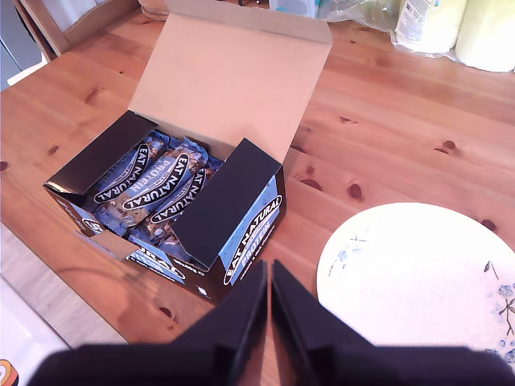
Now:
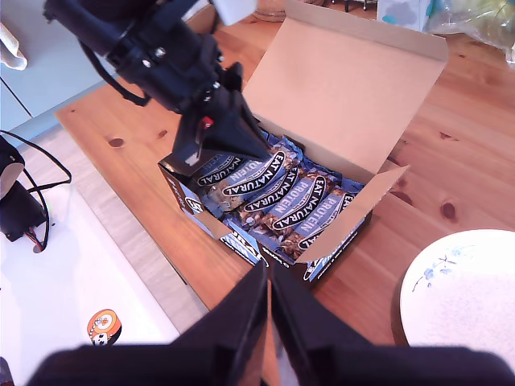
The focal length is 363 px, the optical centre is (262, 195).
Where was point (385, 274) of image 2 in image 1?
[303, 263]
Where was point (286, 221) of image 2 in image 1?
hidden
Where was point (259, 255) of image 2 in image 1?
[173, 268]
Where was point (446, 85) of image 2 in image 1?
[341, 71]
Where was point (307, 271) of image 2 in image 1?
[227, 275]
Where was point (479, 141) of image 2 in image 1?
[376, 121]
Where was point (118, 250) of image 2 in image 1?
[11, 289]
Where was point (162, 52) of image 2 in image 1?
moved
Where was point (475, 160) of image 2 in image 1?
[374, 139]
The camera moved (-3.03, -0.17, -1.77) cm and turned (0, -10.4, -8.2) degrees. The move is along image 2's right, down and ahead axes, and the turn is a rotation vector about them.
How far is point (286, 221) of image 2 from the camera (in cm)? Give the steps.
In image 1: hidden, so can't triangulate
Depth by eye: about 41.3 cm
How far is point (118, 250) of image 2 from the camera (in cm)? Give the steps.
In image 1: (11, 289)
Lens distortion: small
Corrected for the turn = (11, 289) rotated by (0, 10.4, 8.2) degrees = (89, 251)
Parallax in x = 89 - 118 = -29 px
Pixels from centre = 89 - 262 = -173 px
Depth = (focal length * move right - pixels from centre * move ahead) / parallax = (363 * (-3.03) - (-173) * (-1.77)) / (-29) = (-1099.89 - 306.21) / (-29) = -1406.1 / (-29) = 48.5 cm
